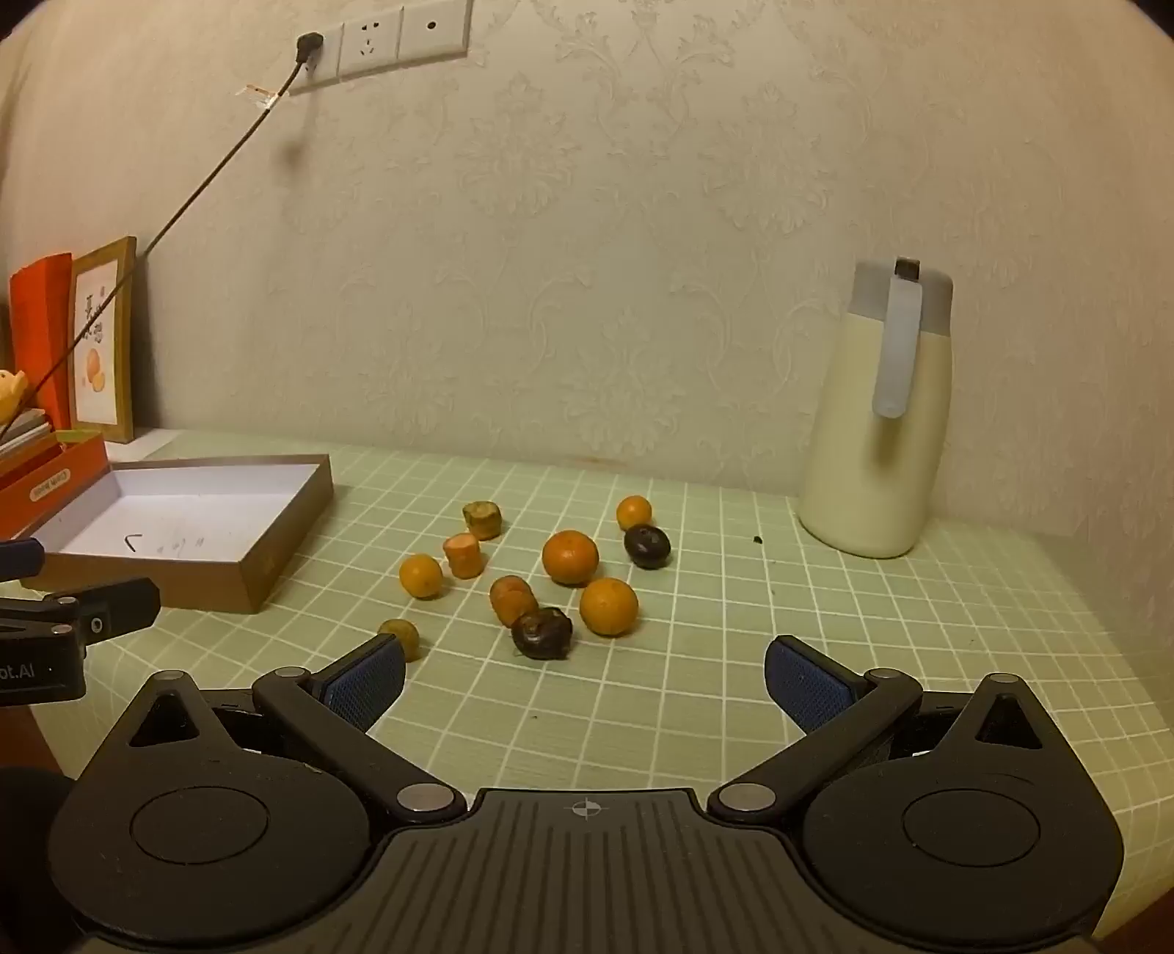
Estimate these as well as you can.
- What does the dark brown wrinkled fruit at pixel column 544, row 630 measure across? I need it in inches. Tell me briefly.
- That'd be about 1.6 inches.
- Which is closest to the camera between the cream thermos jug and the dark brown wrinkled fruit at pixel column 544, row 630? Tell me briefly.
- The dark brown wrinkled fruit is closer to the camera.
